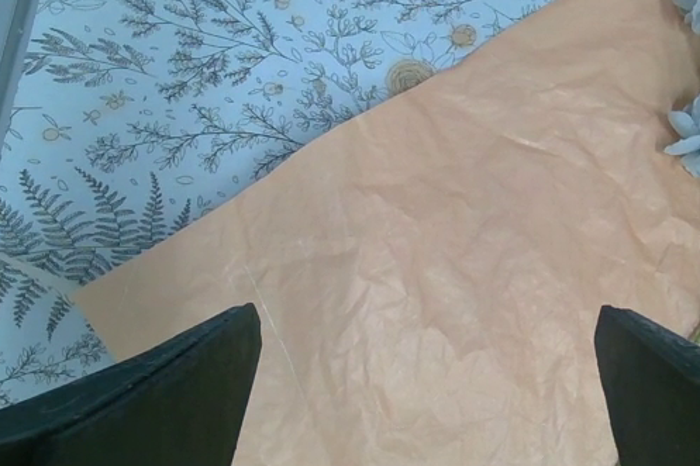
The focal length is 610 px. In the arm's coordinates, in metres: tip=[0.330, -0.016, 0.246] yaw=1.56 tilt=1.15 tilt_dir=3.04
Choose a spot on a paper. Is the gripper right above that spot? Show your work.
Paper: at (488, 210)
Going straight down, the gripper lands at: (353, 373)
Error right in the image ≈ 0.084 m
Error up in the image ≈ 0.109 m
Image right, in the arm's axes = (cos(yaw), sin(yaw)) = (cos(1.56), sin(1.56)) = (0.011, 1.000)
Image up, in the arm's axes = (-sin(yaw), cos(yaw)) = (-1.000, 0.011)
Move = error right × image right + error up × image up = 0.084 × (0.011, 1.000) + 0.109 × (-1.000, 0.011) = (-0.108, 0.085) m
Target = tip + move = (0.330, -0.016) + (-0.108, 0.085) = (0.222, 0.069) m
Length of the move = √((-0.108)² + 0.085²) = 0.137 m
Lined up (within 0.02 m)? 0.137 ≥ 0.02, so no
